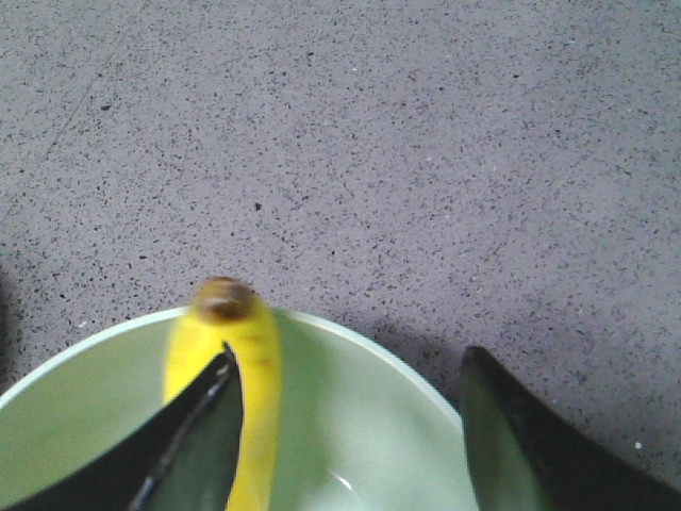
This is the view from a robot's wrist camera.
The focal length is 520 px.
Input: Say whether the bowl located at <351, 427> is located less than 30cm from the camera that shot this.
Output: Yes
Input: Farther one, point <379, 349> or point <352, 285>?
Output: Point <352, 285>
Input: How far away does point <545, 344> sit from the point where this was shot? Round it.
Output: Around 27cm
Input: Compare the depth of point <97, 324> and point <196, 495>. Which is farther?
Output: Point <97, 324>
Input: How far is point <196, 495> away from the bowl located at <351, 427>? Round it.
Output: Around 14cm
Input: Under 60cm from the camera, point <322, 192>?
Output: Yes
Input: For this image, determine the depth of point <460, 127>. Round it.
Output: Around 32cm
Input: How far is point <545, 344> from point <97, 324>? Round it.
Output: Around 23cm
